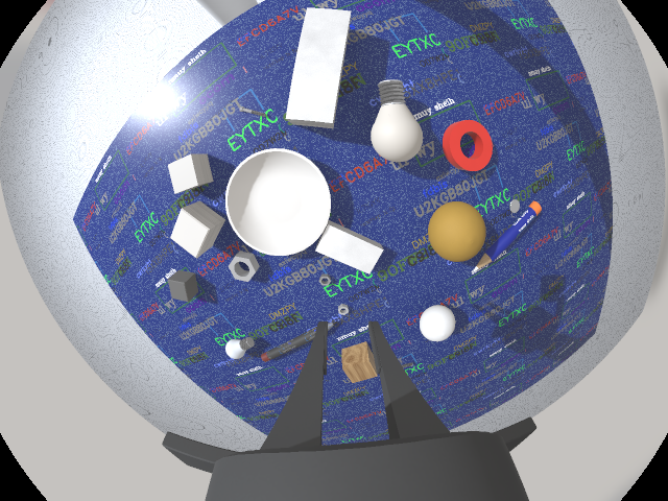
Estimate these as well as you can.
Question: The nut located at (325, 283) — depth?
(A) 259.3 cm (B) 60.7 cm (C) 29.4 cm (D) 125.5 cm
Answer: C

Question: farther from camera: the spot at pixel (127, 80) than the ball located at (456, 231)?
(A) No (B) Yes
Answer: B

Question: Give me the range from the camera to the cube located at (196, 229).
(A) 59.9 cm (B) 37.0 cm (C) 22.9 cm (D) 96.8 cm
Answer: C

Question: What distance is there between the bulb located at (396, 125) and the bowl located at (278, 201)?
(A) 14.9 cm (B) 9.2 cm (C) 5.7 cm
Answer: A

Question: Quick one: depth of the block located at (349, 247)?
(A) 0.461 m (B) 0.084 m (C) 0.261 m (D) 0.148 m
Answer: C

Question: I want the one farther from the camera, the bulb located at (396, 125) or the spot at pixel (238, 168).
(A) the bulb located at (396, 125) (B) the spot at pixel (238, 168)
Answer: B

